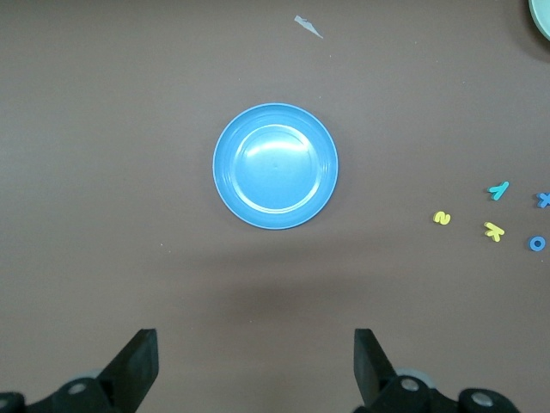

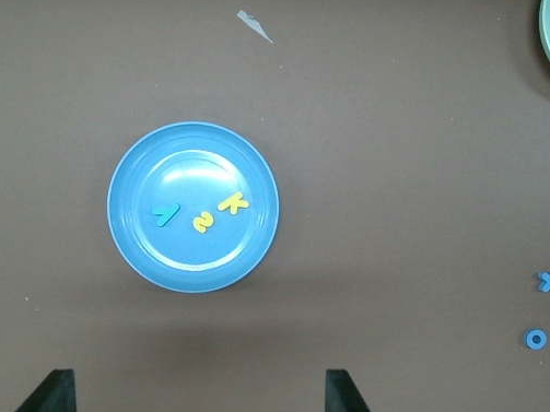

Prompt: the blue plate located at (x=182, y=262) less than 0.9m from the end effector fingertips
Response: yes

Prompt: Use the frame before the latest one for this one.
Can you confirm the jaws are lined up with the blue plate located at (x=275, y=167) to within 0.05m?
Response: no

